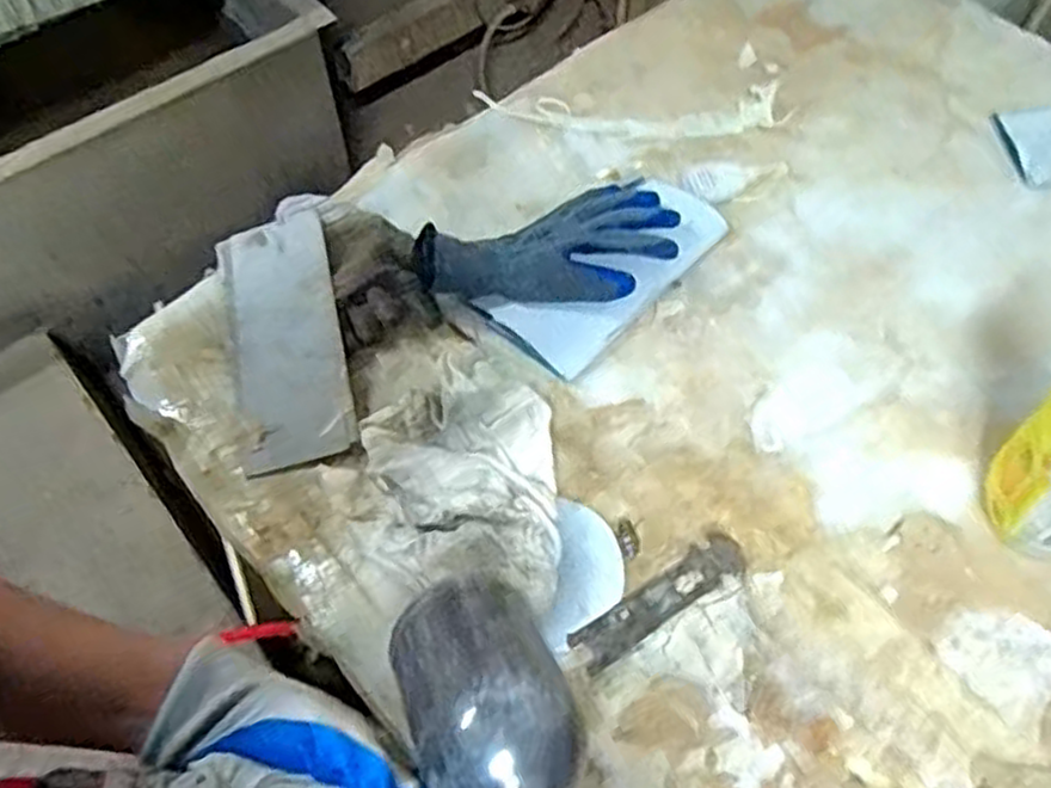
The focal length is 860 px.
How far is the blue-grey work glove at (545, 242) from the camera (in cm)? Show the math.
Edge pixels: (415, 272), (680, 217)
True span ≈ 23.6 cm
Span in the image = √((680 − 415)² + (272 − 217)²) = 271 px
Distance = focal length × true span ÷ span in the image = 860 × 23.6 ÷ 271 = 74.9 cm
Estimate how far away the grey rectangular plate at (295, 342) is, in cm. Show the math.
Edge pixels: (263, 224), (304, 464)
True span ≈ 20.4 cm
Span in the image = √((304 − 263)² + (464 − 224)²) = 243 px
Distance = focal length × true span ÷ span in the image = 860 × 20.4 ÷ 243 = 72.2 cm
